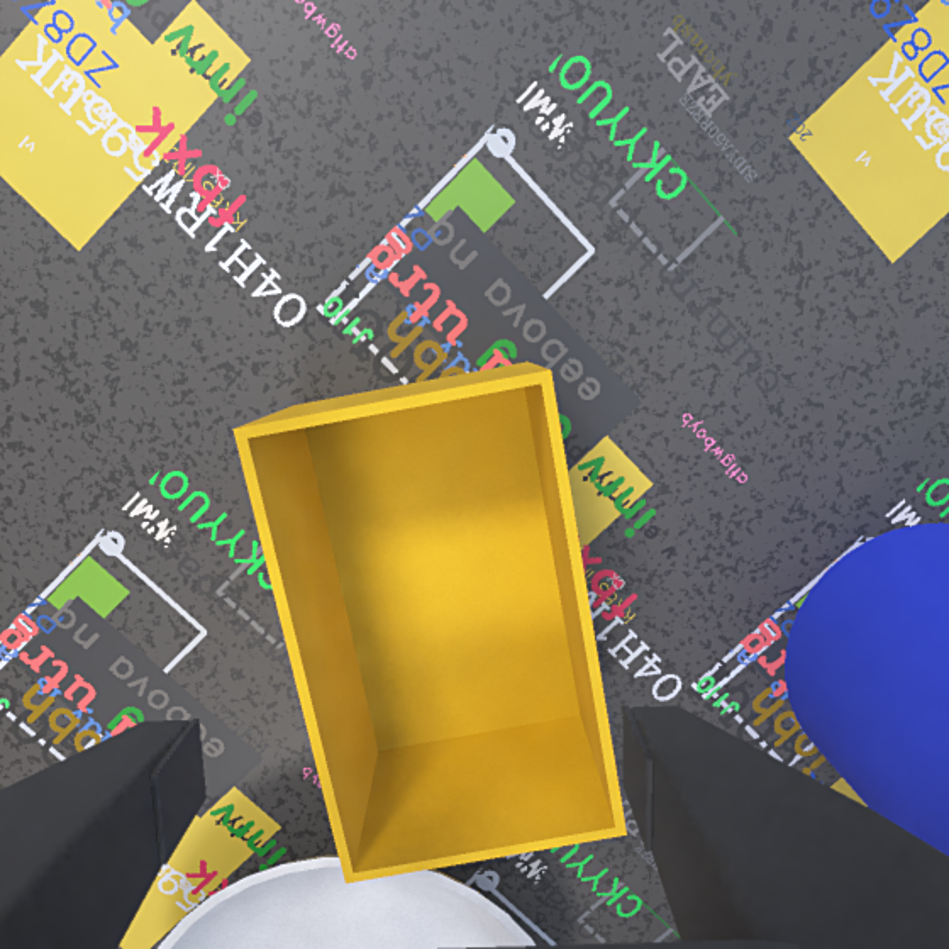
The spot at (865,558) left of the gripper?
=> No
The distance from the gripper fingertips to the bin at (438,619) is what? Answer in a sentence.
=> It's 0.103 metres.
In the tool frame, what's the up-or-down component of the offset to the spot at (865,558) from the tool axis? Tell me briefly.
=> Should be 0.004 metres up.
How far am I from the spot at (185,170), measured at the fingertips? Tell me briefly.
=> About 0.164 metres from the spot at (185,170).
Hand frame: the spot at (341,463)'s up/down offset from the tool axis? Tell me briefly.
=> Looks like 0.031 metres up.
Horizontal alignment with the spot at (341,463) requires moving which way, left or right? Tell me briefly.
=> The spot at (341,463)? left.
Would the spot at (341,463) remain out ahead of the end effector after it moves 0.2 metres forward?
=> No
